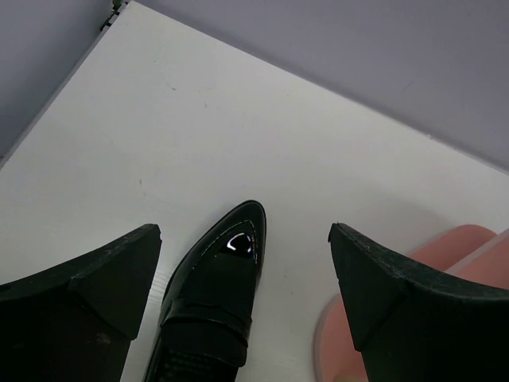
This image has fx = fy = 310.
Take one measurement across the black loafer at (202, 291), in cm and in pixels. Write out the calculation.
True span: about 9.6 cm
Opposite edges: (168, 284), (252, 303)
Apparent span = sqrt((252 - 168)^2 + (303 - 284)^2) = 86 px
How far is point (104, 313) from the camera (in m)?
0.096
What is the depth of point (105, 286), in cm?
9.7
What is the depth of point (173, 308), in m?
0.299
